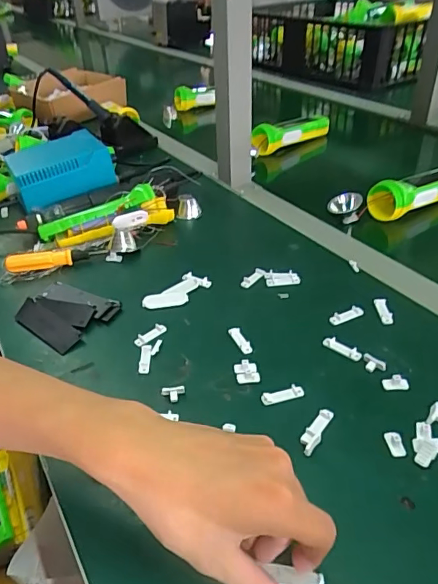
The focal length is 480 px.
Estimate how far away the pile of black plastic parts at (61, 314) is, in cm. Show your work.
Opposite edges: (15, 319), (120, 304)
True span ≈ 11.7 cm
Apparent span = √((120 - 15)² + (319 - 304)²) = 106 px
Distance from the camera = focal length × true span / apparent span = 480 × 11.7 / 106 = 53.0 cm
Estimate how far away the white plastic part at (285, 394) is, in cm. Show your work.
Opposite edges: (261, 401), (303, 389)
True span ≈ 3.8 cm
Apparent span = √((303 - 261)² + (401 - 389)²) = 44 px
Distance from the camera = focal length × true span / apparent span = 480 × 3.8 / 44 = 41.5 cm
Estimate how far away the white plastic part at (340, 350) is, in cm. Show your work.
Opposite edges: (324, 339), (361, 359)
True span ≈ 4.0 cm
Apparent span = √((361 - 324)² + (359 - 339)²) = 42 px
Distance from the camera = focal length × true span / apparent span = 480 × 4.0 / 42 = 45.7 cm
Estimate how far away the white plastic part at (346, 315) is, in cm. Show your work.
Opposite edges: (329, 322), (362, 309)
True span ≈ 3.7 cm
Apparent span = √((362 - 329)² + (322 - 309)²) = 35 px
Distance from the camera = focal length × true span / apparent span = 480 × 3.7 / 35 = 50.7 cm
